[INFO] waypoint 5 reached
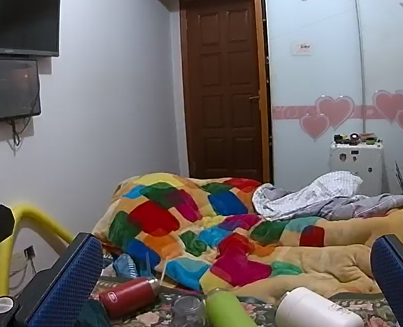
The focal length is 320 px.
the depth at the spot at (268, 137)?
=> about 7.6 feet
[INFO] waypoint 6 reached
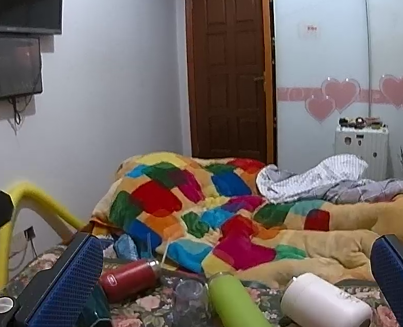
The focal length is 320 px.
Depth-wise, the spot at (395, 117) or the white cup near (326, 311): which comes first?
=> the white cup near (326, 311)
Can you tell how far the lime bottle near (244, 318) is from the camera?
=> about 1.4 feet
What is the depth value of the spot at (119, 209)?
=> about 3.4 feet
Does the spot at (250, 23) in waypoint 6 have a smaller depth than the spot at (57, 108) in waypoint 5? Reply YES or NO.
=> NO
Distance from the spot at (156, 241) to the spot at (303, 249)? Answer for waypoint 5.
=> about 1.5 feet
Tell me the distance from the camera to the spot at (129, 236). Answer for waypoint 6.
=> about 3.1 feet
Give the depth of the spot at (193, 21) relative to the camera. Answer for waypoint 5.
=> about 9.6 feet
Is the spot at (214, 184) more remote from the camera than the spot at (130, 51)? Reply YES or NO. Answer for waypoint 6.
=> NO
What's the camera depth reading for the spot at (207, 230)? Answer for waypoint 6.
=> about 3.4 feet
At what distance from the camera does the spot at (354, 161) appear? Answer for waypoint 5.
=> about 6.0 feet
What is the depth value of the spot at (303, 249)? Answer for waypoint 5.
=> about 2.9 feet
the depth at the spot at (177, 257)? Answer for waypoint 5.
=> about 3.1 feet
